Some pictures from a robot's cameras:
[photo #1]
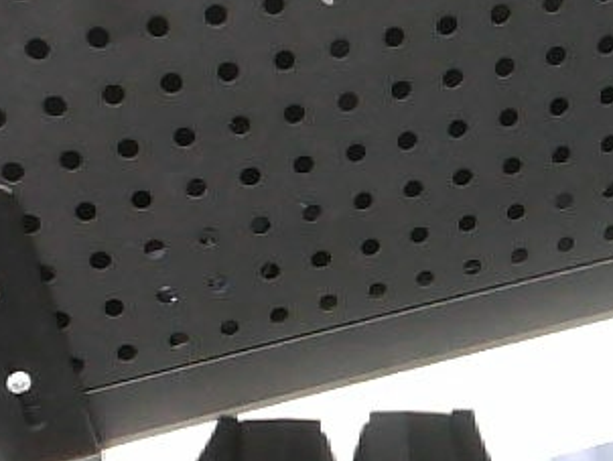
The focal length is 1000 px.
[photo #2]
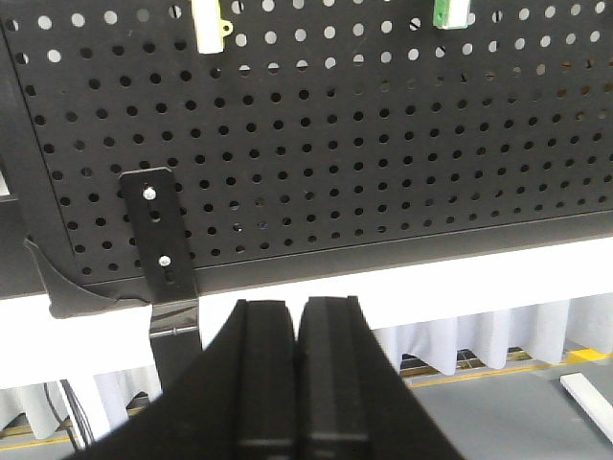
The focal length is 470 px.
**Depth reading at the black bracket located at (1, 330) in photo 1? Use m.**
0.296

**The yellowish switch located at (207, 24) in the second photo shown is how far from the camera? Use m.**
0.231

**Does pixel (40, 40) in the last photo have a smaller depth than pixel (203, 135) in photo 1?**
Yep

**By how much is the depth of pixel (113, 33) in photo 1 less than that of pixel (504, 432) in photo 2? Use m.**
0.898

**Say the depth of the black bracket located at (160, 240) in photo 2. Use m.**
0.295

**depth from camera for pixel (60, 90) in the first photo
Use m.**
0.275

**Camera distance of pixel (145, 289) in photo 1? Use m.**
0.304

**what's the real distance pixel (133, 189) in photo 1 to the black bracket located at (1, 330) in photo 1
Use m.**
0.057

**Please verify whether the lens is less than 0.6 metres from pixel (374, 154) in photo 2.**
Yep

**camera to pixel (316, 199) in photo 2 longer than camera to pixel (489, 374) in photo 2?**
Nope

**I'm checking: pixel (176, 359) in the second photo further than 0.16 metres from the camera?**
Yep

